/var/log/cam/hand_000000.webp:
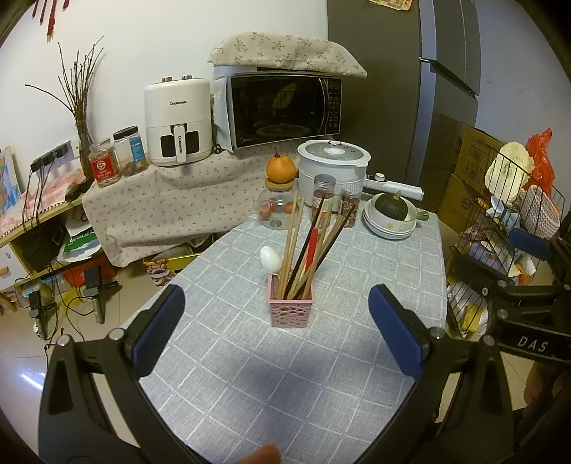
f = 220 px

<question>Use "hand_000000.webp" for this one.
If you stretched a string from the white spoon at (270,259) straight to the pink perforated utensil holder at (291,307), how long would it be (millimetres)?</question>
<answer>88</answer>
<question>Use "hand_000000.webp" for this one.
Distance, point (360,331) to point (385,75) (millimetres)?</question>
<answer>922</answer>
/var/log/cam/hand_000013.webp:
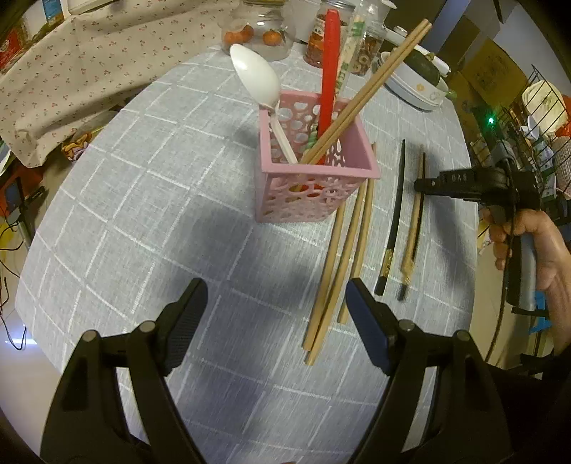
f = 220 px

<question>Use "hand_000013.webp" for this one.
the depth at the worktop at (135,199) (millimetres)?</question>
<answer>195</answer>
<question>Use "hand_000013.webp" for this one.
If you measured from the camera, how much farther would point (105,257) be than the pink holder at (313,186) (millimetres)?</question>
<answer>24</answer>
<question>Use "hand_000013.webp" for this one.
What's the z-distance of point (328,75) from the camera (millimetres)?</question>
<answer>124</answer>
